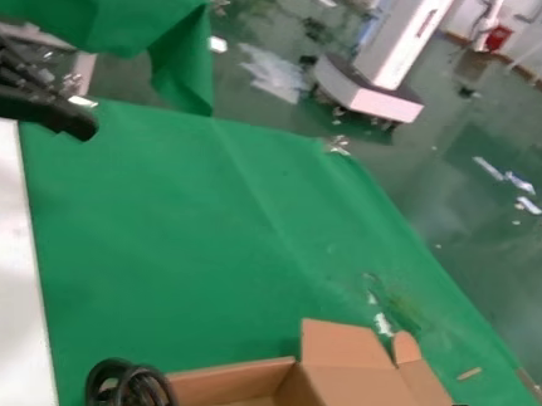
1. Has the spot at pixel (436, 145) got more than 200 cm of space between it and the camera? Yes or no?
Yes.
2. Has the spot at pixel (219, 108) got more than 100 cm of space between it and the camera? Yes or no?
Yes.
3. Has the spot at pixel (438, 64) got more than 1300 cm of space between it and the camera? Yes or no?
No.
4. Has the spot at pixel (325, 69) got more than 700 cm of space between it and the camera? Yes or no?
No.
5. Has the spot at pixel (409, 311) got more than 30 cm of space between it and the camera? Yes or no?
Yes.
